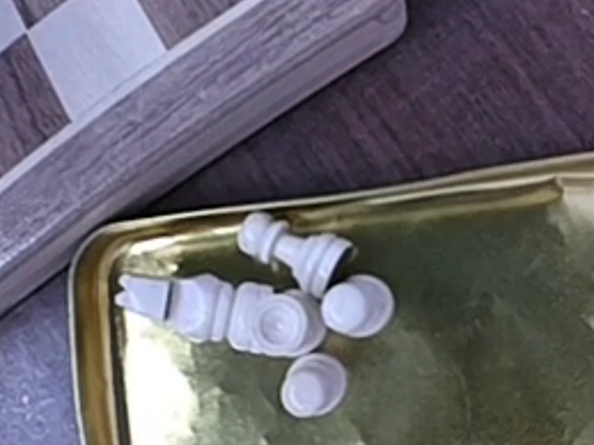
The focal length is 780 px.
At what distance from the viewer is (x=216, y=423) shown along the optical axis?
20.1 cm

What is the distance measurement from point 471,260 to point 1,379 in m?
0.138

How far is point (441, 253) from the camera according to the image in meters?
0.197

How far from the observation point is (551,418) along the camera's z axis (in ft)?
0.614

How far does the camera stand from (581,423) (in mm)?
186

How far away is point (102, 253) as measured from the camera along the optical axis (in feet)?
0.672

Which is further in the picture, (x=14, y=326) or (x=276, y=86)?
(x=14, y=326)

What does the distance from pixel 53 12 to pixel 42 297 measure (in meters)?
0.079

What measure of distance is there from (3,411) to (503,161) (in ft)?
0.518

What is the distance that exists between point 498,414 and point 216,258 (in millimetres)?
83

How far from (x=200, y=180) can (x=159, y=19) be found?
4.6cm

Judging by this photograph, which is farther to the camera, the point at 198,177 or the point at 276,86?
the point at 198,177

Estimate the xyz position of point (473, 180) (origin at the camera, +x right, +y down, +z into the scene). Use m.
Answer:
(0.044, -0.011, 0.191)

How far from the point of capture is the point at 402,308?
19.7 cm

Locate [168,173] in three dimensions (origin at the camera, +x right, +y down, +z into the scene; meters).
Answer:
(-0.033, -0.013, 0.197)

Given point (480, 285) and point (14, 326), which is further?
point (14, 326)

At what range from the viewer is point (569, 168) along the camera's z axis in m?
0.189

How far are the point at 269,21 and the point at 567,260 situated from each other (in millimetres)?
96

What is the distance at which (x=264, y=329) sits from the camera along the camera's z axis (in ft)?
0.571

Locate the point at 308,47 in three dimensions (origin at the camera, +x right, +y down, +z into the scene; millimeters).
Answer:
(2, -41, 181)

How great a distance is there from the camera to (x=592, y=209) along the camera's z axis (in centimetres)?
19.2
